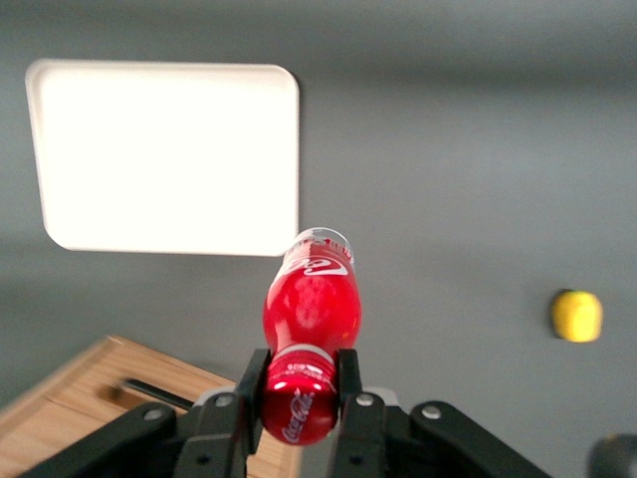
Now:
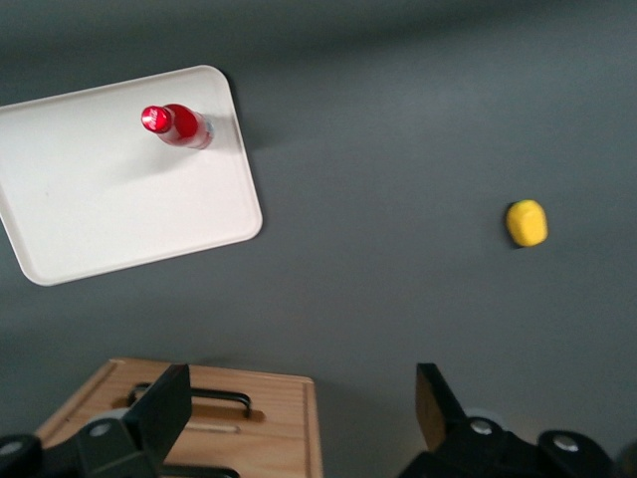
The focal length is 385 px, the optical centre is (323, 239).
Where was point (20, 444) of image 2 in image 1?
on the gripper
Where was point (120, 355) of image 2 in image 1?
[119, 333]
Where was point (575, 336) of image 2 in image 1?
[595, 446]
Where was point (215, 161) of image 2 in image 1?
[263, 167]
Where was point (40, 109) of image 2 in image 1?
[102, 71]
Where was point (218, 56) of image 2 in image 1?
[294, 60]
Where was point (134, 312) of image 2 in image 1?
[144, 296]
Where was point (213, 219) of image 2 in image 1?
[246, 225]
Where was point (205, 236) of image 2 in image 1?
[233, 240]
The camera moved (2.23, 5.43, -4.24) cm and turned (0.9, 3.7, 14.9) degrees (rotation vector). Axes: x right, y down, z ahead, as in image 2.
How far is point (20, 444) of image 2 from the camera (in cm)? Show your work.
In image 1: it moves with the camera, so can't triangulate
Estimated depth ≈ 9.1 cm
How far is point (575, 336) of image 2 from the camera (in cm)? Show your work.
In image 1: (595, 446)
Lens distortion: small
Without the rotation = (595, 446) rotated by (-0.9, -3.7, -14.9) degrees = (603, 373)
Shift in y = 373 - 336 = 37 px
Pixels from centre = 373 - 239 = 134 px
Depth = (focal length · move down - pixels from centre · move ahead) / shift = (385 · 5.43 - 134 · (-4.24)) / 37 = (2090.55 - (-568.16)) / 37 = 2658.71 / 37 = 71.9 cm
